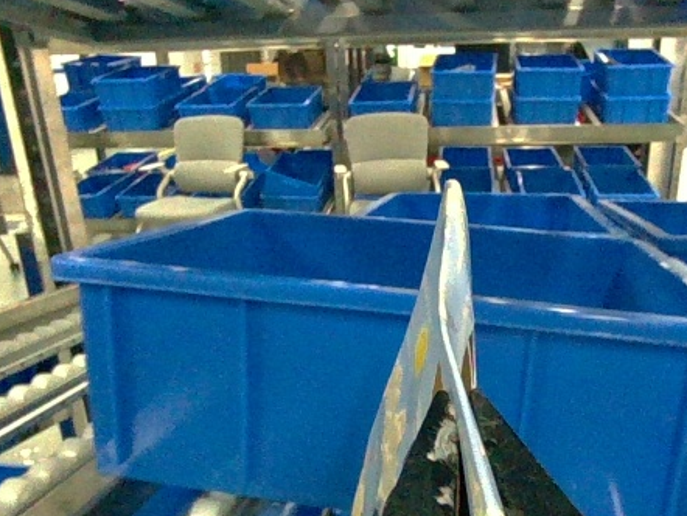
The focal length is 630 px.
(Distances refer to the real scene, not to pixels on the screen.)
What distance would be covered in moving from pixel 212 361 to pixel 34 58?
840mm

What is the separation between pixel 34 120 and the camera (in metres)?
1.11

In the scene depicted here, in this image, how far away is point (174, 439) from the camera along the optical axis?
487mm

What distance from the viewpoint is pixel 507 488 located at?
0.07m

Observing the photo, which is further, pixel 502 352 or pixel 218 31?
pixel 218 31

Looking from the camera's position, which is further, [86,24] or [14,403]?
[86,24]

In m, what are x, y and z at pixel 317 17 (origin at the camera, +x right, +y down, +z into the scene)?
(-0.041, -0.406, 1.075)

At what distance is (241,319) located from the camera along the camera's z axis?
439 millimetres

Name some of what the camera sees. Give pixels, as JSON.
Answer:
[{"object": "flower gift bag", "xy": [431, 289]}]

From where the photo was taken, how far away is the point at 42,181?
1.14 metres

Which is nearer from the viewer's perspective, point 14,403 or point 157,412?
point 157,412

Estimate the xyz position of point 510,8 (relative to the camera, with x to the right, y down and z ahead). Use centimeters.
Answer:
(26.9, -40.3, 100.0)

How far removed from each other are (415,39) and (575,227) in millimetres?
441

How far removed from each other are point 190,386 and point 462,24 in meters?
0.79

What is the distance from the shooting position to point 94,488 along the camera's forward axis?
0.50m

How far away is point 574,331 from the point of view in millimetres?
370

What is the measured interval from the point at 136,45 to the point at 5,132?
27.2cm

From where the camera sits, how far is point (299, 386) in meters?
0.45
